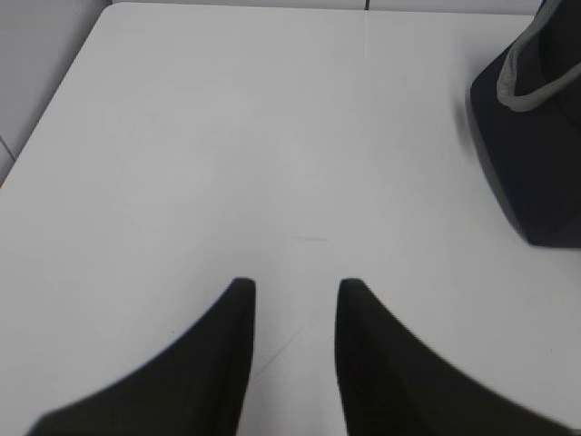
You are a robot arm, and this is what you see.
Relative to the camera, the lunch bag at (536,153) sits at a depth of 41.6 cm.
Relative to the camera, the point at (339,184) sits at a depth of 47.1 cm.
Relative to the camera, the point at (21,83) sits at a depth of 52.1 cm.
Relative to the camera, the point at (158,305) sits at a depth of 38.8 cm.
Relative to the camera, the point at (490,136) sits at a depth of 48.0 cm.
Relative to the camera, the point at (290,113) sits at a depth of 54.8 cm.
